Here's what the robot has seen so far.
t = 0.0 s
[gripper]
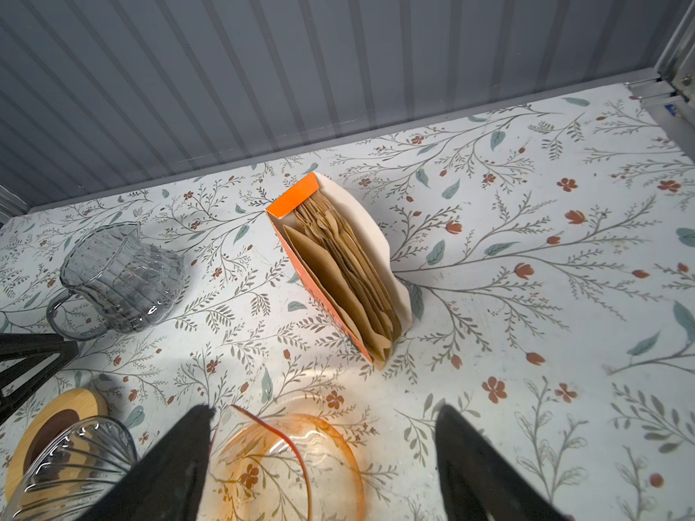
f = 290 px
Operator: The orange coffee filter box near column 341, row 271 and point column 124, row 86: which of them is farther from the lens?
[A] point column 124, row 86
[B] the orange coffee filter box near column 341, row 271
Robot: A
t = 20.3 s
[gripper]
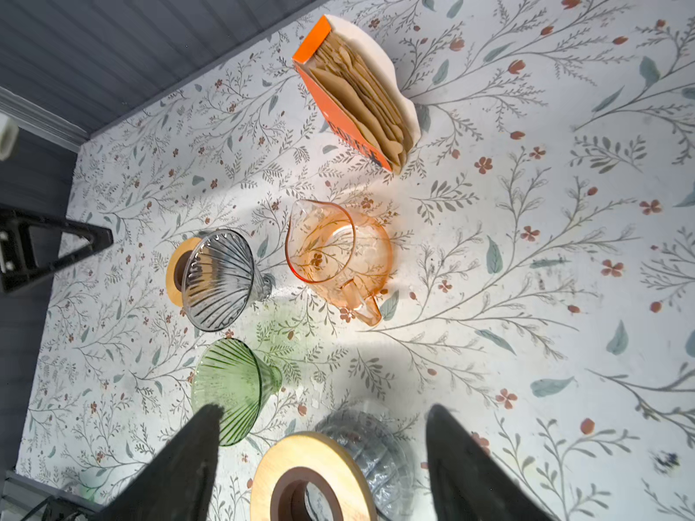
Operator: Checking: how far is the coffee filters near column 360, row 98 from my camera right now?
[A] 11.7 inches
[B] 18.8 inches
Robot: A
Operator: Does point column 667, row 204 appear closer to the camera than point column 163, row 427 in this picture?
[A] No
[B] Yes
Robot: B
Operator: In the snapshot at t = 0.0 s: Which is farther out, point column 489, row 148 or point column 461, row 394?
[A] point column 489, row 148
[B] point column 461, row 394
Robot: A
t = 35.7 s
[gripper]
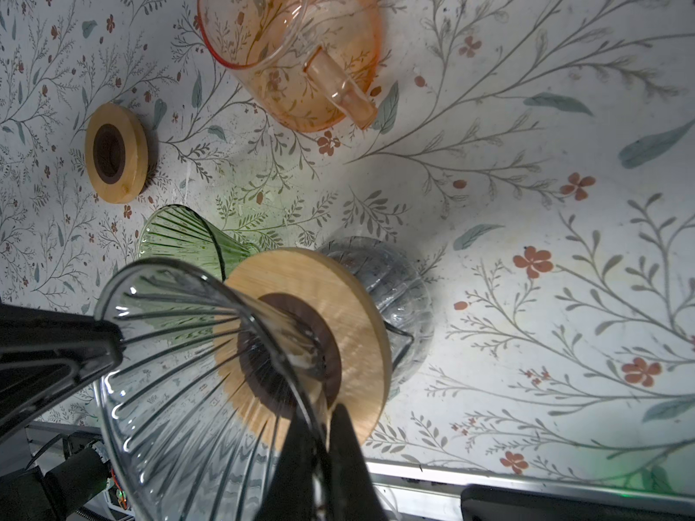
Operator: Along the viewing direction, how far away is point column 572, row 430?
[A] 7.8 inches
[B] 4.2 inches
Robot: A
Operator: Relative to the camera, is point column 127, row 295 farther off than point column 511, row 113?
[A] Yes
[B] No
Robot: B
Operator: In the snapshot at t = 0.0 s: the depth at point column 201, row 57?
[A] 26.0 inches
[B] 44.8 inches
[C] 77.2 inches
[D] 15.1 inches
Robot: D
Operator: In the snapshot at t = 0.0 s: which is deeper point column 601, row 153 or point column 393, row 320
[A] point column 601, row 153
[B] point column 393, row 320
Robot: A
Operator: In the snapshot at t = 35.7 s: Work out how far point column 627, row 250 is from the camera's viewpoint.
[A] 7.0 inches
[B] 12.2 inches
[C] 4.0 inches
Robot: A
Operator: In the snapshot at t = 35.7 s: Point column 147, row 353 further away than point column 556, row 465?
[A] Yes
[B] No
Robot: B
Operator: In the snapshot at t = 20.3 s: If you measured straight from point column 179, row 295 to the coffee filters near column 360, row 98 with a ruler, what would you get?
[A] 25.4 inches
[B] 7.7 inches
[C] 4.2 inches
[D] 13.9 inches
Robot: D
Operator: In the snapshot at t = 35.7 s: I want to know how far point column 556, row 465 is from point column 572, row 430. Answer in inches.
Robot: 1.0 inches
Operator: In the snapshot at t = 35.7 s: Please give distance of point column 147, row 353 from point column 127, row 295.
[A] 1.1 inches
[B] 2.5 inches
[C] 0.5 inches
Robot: A
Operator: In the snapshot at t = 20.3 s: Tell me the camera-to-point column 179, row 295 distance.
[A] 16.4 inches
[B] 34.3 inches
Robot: A
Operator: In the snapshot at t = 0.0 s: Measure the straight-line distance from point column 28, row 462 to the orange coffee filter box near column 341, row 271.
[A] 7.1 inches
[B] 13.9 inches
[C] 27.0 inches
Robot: B
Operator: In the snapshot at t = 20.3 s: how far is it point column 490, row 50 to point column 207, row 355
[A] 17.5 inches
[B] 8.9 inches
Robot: A
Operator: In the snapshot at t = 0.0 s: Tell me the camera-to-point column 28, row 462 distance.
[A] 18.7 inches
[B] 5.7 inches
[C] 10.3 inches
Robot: C
